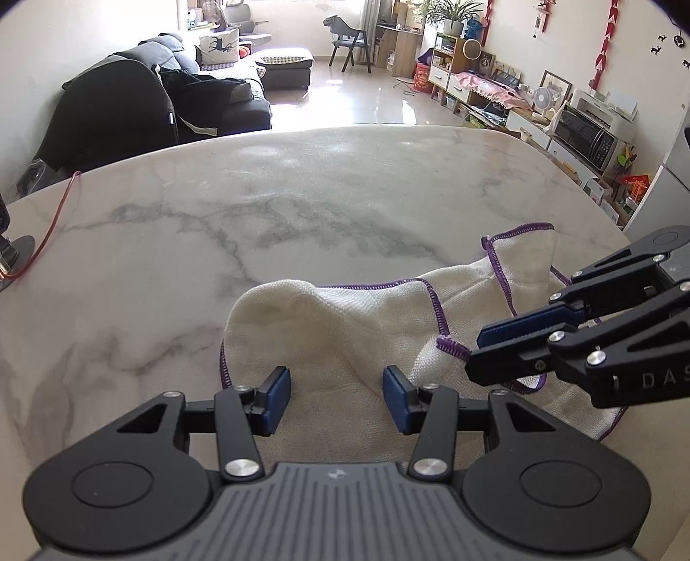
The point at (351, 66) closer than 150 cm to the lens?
No
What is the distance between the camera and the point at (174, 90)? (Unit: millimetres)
835 mm
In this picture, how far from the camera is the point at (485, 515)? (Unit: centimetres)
4.1 cm
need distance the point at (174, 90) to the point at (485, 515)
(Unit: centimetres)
124.2 cm
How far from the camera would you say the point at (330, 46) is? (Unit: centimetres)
343.1 cm
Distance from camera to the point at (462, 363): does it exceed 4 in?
Yes
